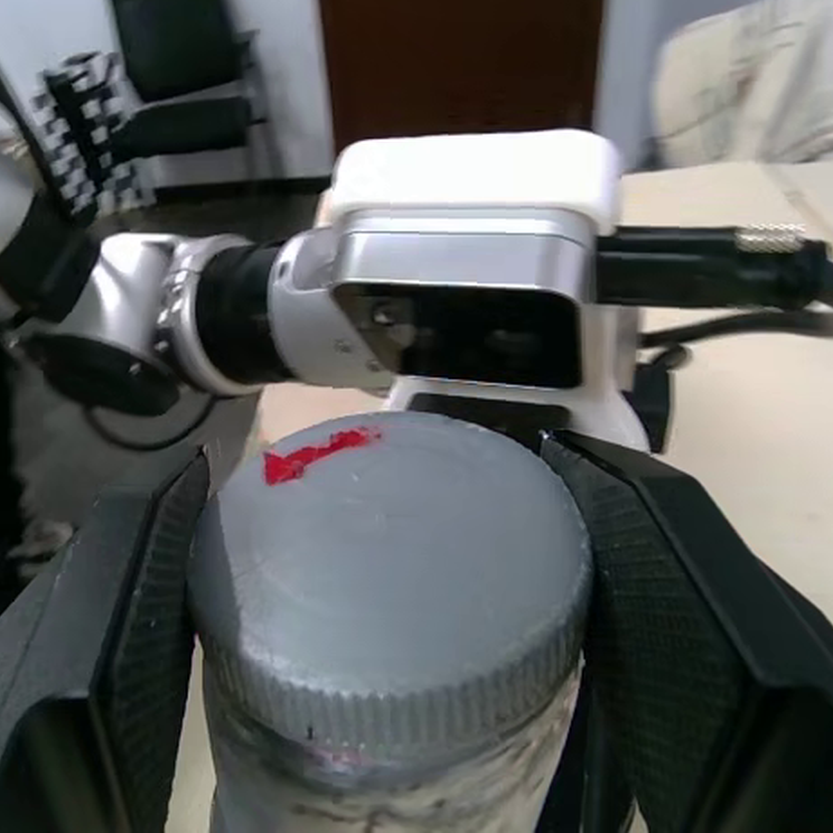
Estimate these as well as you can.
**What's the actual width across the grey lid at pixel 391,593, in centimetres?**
4.4 cm

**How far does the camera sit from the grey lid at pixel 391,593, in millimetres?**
75 mm

